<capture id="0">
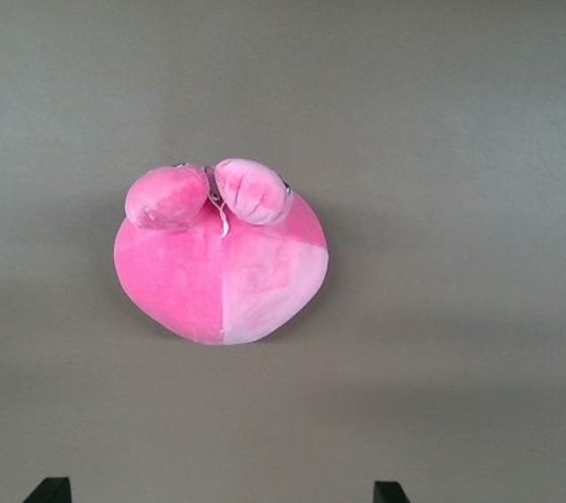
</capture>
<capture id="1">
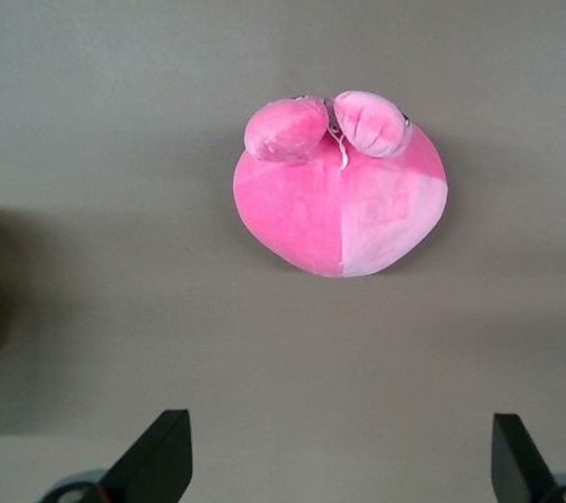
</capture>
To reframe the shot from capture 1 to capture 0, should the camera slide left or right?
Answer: Right
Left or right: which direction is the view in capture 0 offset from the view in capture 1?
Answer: Right
